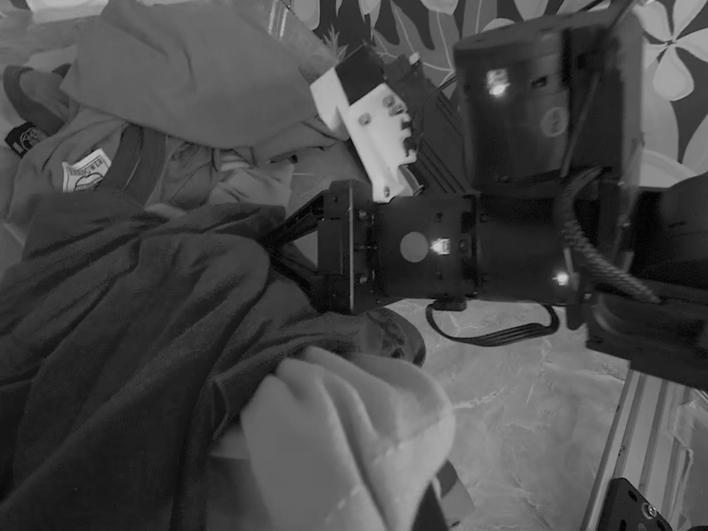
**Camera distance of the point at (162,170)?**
322 mm

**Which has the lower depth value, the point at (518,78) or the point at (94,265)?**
The point at (518,78)

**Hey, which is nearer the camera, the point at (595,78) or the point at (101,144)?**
The point at (595,78)

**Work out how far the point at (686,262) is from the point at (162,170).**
341 mm

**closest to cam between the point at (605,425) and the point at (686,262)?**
The point at (686,262)

